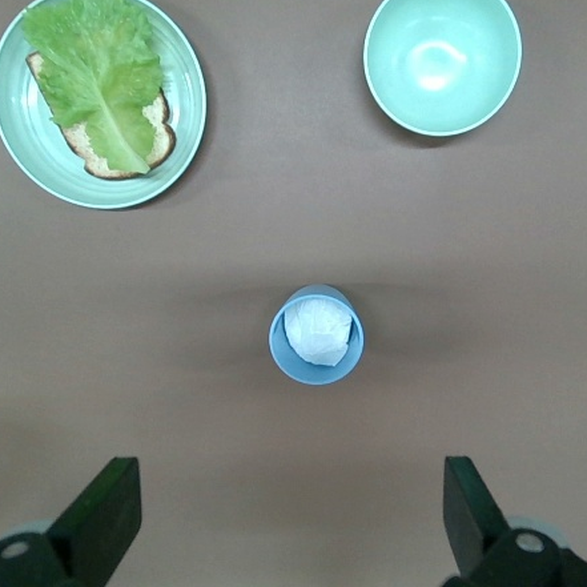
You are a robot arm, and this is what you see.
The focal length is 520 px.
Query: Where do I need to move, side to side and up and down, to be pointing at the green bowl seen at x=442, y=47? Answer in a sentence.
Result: The move is 117mm right and 243mm up.
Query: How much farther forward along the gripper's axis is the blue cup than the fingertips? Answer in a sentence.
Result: That'd be 305mm.
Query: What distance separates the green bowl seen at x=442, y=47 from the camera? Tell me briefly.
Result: Maybe 474mm.
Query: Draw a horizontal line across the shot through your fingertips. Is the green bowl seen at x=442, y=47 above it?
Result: Yes.
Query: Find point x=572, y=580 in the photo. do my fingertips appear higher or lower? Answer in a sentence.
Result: In the photo, the fingertips appear higher than point x=572, y=580.
